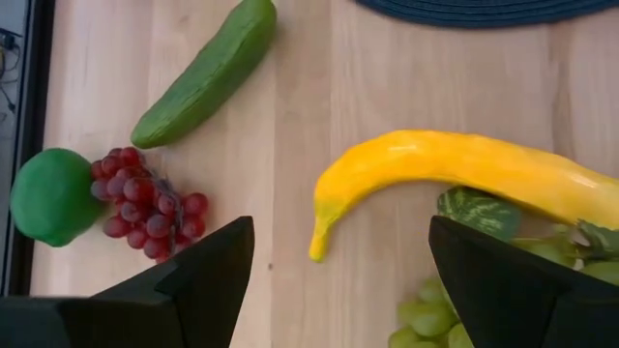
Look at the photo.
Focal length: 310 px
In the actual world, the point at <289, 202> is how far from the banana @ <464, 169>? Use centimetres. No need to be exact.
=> 13 cm
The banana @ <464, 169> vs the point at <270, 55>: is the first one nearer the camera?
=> yes
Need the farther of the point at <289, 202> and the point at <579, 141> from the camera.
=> the point at <289, 202>
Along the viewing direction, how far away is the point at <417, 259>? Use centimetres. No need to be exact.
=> 21 cm
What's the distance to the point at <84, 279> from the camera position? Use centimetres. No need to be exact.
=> 31 cm
